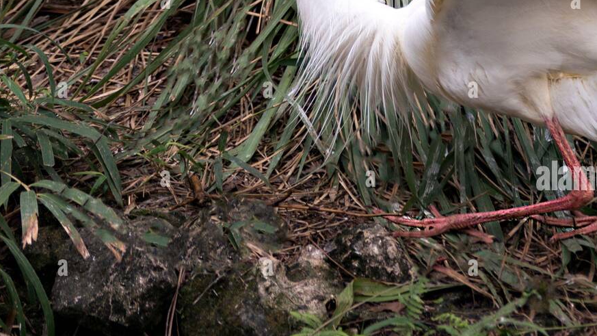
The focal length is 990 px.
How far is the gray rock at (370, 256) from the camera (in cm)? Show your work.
Opposite edges: (326, 252), (406, 252)
Real span ~ 23.0 cm
Span in the image = 406 - 326 = 80 px
Distance from the camera = focal length * real span / span in the image = 990 * 23.0 / 80 = 284.6 cm
